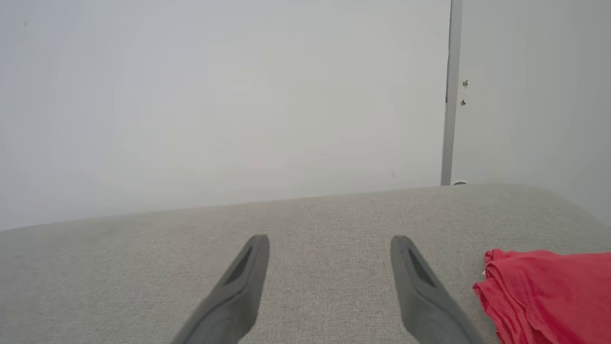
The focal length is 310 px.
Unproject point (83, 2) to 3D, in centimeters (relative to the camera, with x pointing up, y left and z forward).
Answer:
(28.7, 37.5, 54.4)

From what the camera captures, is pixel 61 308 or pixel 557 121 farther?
pixel 557 121

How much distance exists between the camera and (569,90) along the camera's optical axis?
0.545 meters

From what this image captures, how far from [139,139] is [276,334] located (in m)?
0.543

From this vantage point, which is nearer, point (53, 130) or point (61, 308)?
point (61, 308)

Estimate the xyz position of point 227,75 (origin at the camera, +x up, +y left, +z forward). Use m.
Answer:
(0.177, 0.143, 0.586)

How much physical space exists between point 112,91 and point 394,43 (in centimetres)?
53.1

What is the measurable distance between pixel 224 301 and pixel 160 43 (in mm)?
607

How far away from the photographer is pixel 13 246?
487 millimetres

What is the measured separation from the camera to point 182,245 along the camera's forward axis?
15.39 inches

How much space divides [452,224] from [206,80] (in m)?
0.488

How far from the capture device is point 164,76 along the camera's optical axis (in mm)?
591

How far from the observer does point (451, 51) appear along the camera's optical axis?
0.546m

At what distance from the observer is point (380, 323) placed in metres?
0.235

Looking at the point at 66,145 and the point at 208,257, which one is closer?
the point at 208,257

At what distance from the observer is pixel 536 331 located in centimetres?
18.3

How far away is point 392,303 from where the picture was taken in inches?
9.80

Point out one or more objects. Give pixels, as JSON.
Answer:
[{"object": "garment", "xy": [600, 322]}]
